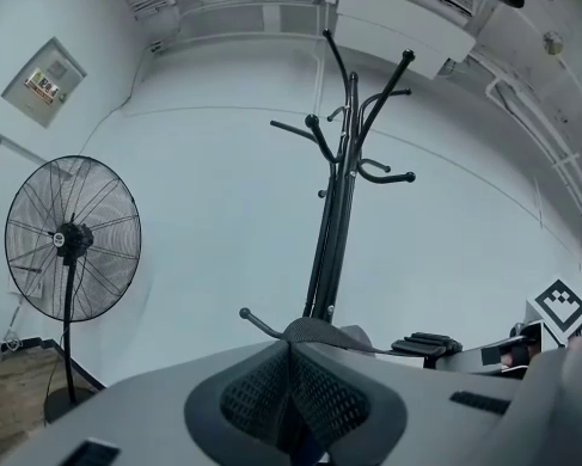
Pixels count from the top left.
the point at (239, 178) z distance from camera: 103.5 centimetres
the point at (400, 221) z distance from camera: 97.9 centimetres
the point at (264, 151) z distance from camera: 109.0 centimetres
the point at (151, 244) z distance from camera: 92.4 centimetres
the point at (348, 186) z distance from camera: 34.1 centimetres
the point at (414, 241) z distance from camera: 94.7 centimetres
